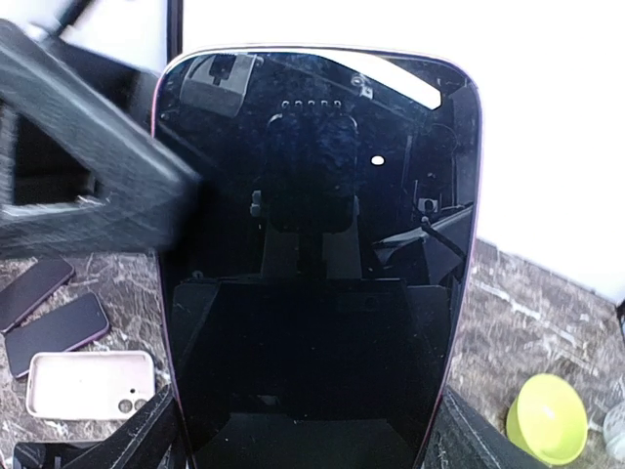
the depth at pixel (x=311, y=224)? Answer: Roughly 2.8 inches
So how much further back is pixel (x=106, y=396) than pixel (x=454, y=95), then? Answer: Roughly 8.5 inches
i need the depth for pixel (x=504, y=425) Answer: Roughly 12.0 inches
